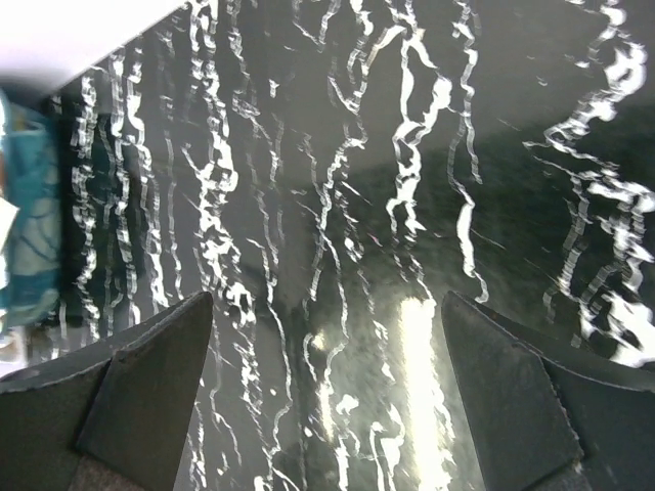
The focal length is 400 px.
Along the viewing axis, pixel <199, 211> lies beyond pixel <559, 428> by 0.350 m.
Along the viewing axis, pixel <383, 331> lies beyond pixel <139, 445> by 0.219 m.
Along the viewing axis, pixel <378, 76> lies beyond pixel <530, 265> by 0.054 m.
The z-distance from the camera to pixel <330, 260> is 0.337 m.
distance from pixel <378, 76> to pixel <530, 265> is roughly 0.179 m
